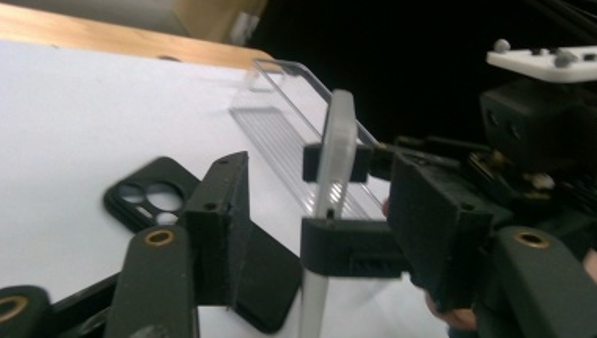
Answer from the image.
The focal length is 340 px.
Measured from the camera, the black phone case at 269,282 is 26.6 centimeters away.
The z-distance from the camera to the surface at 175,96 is 38.4 centimeters.
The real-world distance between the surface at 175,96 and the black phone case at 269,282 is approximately 23.9 centimeters.
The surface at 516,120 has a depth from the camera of 14.3 centimeters.
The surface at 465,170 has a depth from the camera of 17.6 centimeters.
